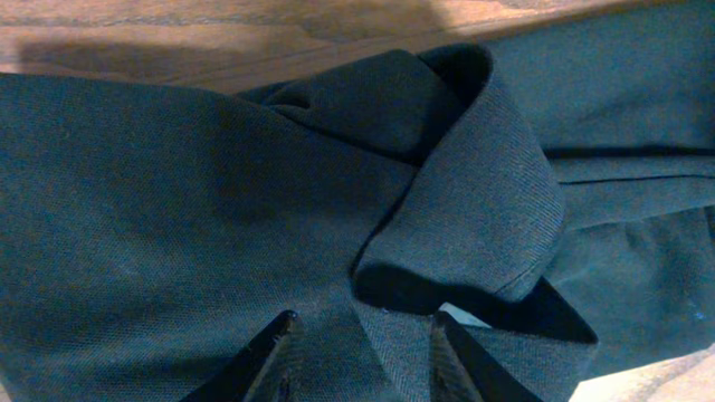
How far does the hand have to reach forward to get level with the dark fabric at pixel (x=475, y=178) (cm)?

4.2

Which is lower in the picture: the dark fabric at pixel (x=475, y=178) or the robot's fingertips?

the robot's fingertips

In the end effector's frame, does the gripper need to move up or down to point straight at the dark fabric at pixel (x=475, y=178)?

up

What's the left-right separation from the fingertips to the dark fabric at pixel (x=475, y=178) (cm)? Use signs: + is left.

-3.9

